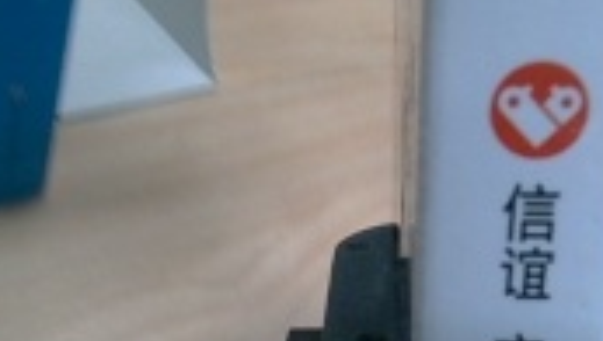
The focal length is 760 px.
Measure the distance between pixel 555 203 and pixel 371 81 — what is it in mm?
349

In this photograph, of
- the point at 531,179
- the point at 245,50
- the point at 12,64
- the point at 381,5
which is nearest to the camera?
the point at 531,179

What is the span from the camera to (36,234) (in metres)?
0.26

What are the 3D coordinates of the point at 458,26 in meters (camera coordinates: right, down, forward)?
(0.013, -0.011, 0.060)

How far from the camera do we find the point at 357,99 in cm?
39.0

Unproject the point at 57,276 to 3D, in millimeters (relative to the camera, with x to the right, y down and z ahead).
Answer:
(-77, 34, 246)

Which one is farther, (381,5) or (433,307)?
(381,5)

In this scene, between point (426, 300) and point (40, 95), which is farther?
point (40, 95)

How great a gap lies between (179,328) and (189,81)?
13.3 cm

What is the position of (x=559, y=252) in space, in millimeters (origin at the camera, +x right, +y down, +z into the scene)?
(23, 7, 64)

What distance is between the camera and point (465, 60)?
0.200 ft

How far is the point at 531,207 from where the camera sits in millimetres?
63

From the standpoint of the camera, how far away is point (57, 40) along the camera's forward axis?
0.23 m

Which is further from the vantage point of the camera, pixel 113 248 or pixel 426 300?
pixel 113 248

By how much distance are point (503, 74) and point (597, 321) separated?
24 mm

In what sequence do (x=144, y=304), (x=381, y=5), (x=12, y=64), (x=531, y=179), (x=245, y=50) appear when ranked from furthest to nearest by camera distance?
1. (x=381, y=5)
2. (x=245, y=50)
3. (x=144, y=304)
4. (x=12, y=64)
5. (x=531, y=179)

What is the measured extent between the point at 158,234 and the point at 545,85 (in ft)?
0.74

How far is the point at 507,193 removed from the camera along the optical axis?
0.06 m

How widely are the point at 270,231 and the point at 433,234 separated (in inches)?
9.16

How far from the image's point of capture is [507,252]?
6.5 centimetres

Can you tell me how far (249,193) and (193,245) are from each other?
0.133 feet

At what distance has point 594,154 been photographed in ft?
0.20

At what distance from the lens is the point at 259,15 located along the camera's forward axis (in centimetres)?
41.3
